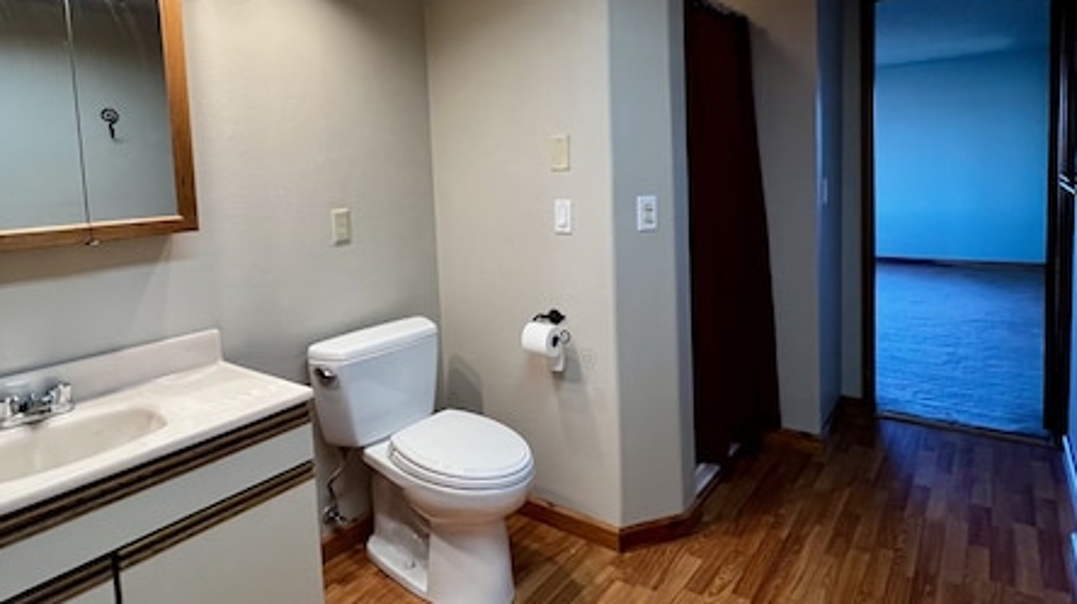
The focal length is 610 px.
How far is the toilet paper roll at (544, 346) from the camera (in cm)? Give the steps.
Opposite edges: (552, 323), (552, 372)
Actual span ≈ 16.9 cm
Span in the image = 372 − 323 = 49 px
Depth = focal length × actual span ÷ span in the image = 610 × 16.9 ÷ 49 = 210.4 cm
